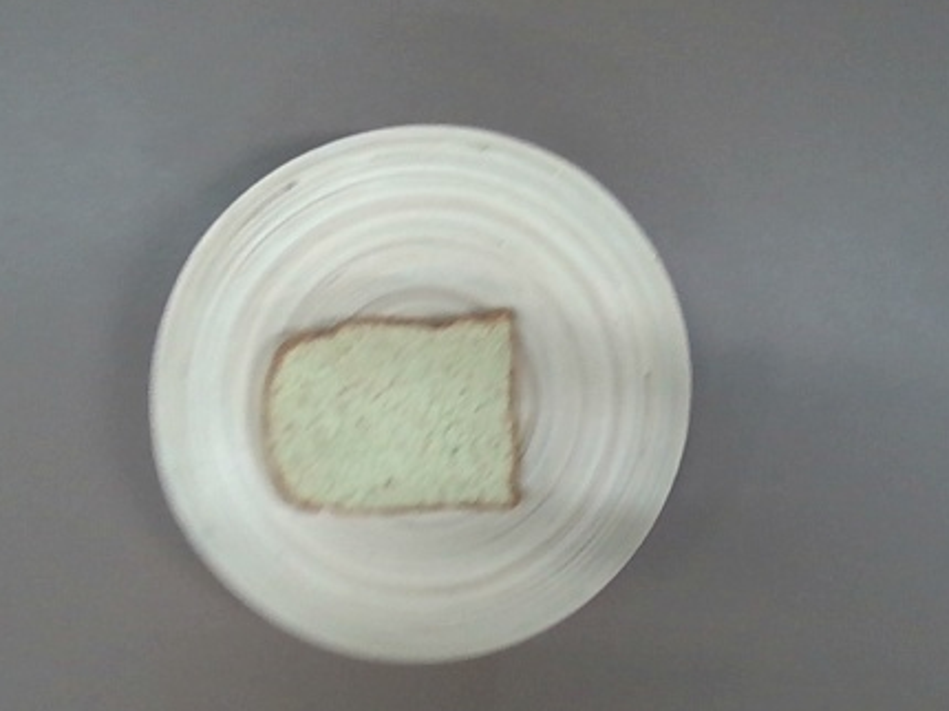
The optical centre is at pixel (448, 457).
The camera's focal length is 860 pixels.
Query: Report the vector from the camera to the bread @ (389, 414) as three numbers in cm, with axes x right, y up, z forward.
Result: [-3.3, 2.5, 48.2]
